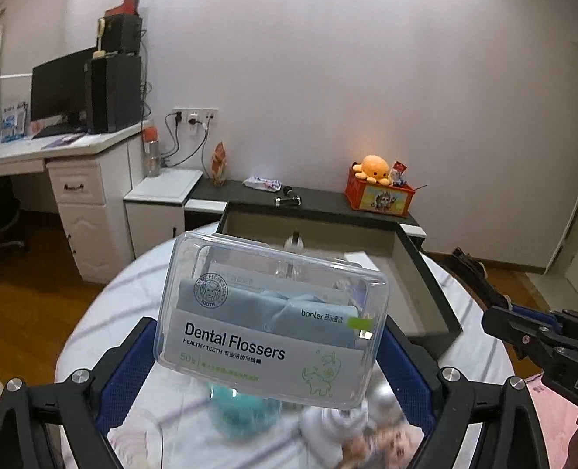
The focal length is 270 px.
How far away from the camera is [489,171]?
1468 millimetres

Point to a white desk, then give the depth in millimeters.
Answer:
(64, 153), 756 millimeters

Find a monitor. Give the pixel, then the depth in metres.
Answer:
(58,87), 0.886 metres

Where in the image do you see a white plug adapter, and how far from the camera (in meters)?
(331,428), 0.157 meters

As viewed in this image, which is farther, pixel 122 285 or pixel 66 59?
pixel 66 59

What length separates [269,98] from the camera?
1.23 m

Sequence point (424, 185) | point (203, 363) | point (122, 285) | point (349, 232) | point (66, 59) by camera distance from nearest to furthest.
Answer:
point (203, 363) → point (122, 285) → point (349, 232) → point (66, 59) → point (424, 185)

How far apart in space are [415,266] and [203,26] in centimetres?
138.9

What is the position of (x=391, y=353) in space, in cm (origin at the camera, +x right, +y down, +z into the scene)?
(4.0, 4.5, 9.1)

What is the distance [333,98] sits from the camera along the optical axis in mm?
1249

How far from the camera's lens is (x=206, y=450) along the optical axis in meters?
0.15

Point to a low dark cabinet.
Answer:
(313,207)

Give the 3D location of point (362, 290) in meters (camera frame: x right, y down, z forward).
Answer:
(0.028, 0.021, 0.096)

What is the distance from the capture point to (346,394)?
0.09 meters

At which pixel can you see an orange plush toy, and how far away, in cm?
[374,168], 124.5 cm

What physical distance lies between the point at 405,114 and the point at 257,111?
81.2 cm

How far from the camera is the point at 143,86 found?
1.11 m

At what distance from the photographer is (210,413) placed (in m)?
0.18

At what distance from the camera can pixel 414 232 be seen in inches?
49.17

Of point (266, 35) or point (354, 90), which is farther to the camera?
point (354, 90)

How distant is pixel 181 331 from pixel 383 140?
1.51 meters

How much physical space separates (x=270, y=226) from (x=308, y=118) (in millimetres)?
1066
